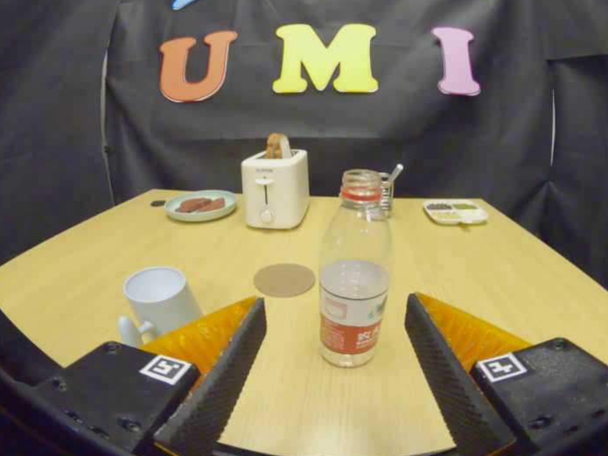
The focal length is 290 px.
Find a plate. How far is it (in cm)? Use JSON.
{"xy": [210, 194], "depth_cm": 80.0}
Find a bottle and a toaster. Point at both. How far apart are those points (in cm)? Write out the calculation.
Bottle: at (354, 275), depth ≈ 20.6 cm
Toaster: at (276, 177), depth ≈ 56.9 cm
Offset in the image plane ≈ 16.8 cm
Depth offset = 56.9 - 20.6 = 36.3 cm
Distance = sqrt(offset in the image plane^2 + depth offset^2) = sqrt(16.8^2 + 36.3^2) = 40.0 cm
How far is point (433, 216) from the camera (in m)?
0.657
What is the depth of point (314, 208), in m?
0.722
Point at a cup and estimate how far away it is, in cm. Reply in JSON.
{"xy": [156, 288], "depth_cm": 26.3}
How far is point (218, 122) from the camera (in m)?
0.921
